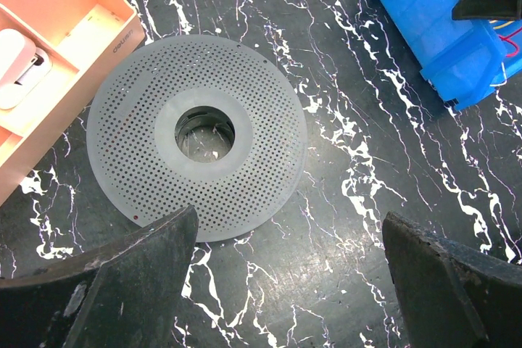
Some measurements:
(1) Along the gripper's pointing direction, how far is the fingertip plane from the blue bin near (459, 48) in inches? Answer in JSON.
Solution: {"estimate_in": 10.6}
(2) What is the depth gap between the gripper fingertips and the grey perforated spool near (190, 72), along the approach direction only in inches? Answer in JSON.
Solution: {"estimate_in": 7.3}
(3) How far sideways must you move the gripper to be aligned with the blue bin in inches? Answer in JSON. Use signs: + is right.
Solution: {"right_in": 7.8}
